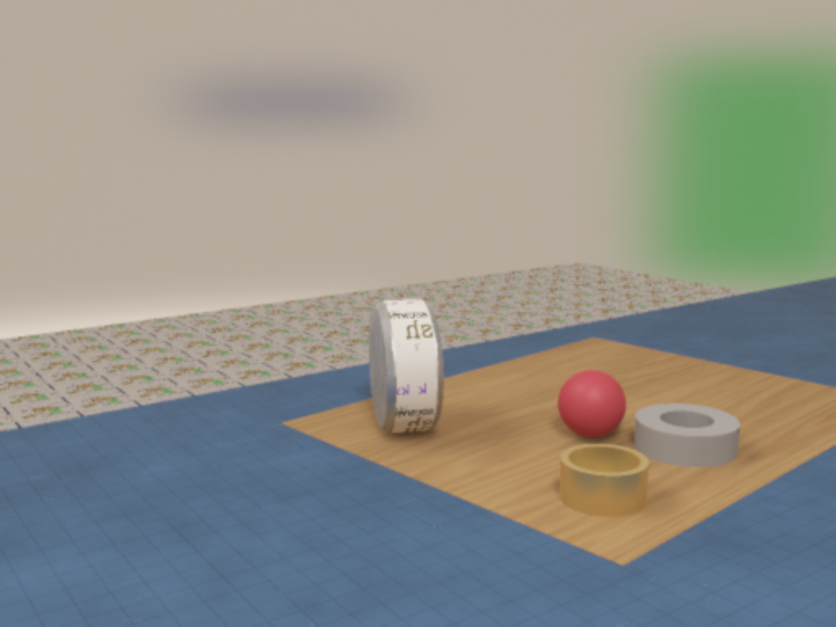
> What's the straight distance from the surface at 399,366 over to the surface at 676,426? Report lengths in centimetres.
roughly 17 cm
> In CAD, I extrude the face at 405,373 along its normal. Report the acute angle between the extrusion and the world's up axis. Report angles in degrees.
roughly 80 deg
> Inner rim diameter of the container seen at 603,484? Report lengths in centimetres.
roughly 4 cm
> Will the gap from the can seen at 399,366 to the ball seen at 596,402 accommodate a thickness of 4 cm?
yes
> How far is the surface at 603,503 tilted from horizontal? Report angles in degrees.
roughly 89 deg
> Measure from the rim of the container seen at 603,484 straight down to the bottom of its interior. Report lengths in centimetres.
roughly 2 cm
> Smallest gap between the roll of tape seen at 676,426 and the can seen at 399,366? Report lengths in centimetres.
roughly 12 cm
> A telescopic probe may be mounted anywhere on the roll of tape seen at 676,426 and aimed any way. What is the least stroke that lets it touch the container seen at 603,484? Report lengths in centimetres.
roughly 5 cm
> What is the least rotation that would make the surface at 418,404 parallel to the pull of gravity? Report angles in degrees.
roughly 19 deg
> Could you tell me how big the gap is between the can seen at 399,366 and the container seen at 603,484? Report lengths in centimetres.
roughly 9 cm
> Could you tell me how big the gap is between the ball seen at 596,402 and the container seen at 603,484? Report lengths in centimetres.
roughly 5 cm
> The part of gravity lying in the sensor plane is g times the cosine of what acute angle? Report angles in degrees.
roughly 12 deg
